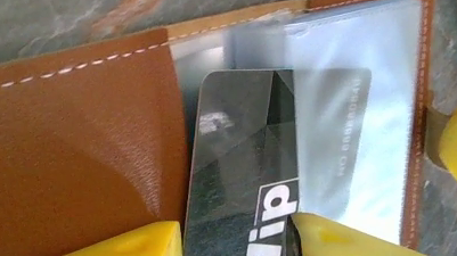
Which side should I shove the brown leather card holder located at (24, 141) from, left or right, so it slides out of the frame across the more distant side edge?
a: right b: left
b
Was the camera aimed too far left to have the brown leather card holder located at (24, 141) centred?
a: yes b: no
b
